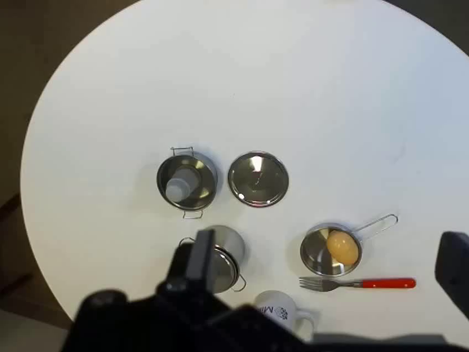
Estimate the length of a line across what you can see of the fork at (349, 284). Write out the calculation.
Actual size ≈ 19.8 cm
Opposite edges: (300, 284), (415, 285)
Size in pixels = √((415 - 300)² + (285 - 284)²) = 115 px
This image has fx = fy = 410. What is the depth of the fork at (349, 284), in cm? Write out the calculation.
Depth = focal length × actual size / size in pixels = 410 × 19.8 / 115 = 70.6 cm
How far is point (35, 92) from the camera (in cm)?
170.6
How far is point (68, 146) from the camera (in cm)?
73.1
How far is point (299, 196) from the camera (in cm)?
67.5
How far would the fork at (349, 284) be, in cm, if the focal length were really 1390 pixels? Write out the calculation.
Depth = focal length × actual size / size in pixels = 1390 × 19.8 / 115 = 239.3 cm
